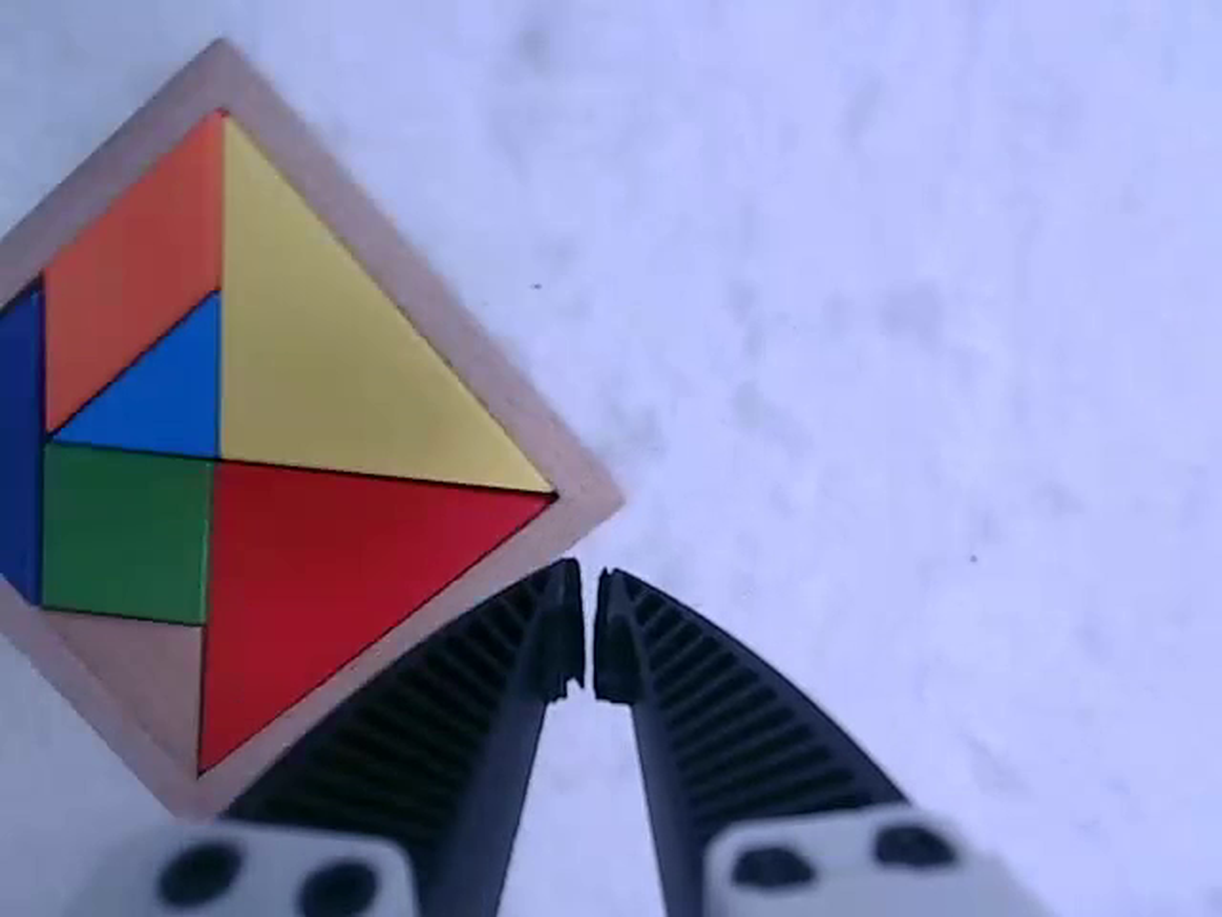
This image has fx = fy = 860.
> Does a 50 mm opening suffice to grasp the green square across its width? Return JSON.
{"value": true}
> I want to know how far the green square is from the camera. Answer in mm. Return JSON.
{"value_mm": 175}
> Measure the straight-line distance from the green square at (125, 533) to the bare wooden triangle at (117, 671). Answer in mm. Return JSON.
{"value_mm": 30}
